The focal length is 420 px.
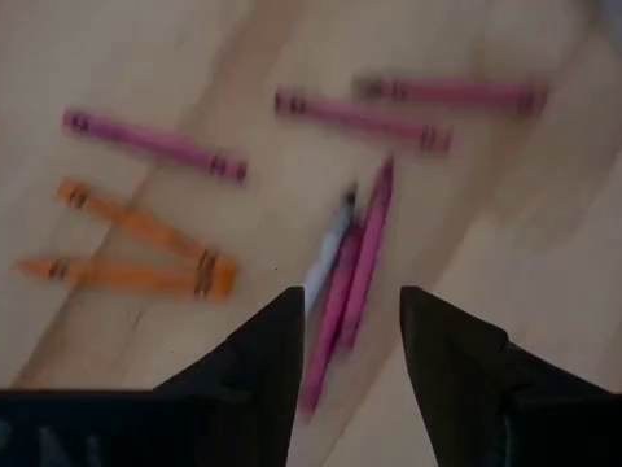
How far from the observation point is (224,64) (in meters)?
0.19

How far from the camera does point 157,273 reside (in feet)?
0.61

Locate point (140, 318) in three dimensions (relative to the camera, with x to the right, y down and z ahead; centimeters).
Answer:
(-7.6, 3.8, 18.9)

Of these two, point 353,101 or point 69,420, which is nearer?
point 69,420

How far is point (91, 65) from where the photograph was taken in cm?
18.9

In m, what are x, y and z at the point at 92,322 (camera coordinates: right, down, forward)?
(-0.097, 0.040, 0.188)

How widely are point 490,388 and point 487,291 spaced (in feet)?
0.48

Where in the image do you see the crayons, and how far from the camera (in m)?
(345,292), 0.190 m

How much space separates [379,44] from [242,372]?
6.99 inches

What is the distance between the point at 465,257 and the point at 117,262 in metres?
0.16

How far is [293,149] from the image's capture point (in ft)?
0.64

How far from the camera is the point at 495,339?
0.07 metres

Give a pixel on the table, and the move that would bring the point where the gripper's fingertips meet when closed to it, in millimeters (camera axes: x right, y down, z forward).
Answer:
(578, 299), offset (118, 12, 91)

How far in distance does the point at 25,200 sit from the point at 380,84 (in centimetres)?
16.7

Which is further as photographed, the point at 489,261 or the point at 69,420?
the point at 489,261

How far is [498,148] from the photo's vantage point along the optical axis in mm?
199

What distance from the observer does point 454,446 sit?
7.6cm

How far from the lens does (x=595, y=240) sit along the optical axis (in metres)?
0.20
